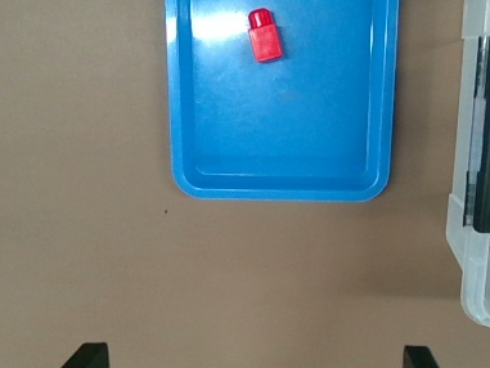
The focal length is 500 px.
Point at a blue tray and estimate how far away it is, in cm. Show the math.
Pixel: (296, 126)
Edges: (167, 52), (395, 52)
Span in pixels = 395 - 167 = 228 px
Actual span ≈ 26.3 cm
Distance = focal length · actual span / span in pixels = 500 · 26.3 / 228 = 57.7 cm
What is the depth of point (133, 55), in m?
0.602
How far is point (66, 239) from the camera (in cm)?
66.2
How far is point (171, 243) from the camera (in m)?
0.659
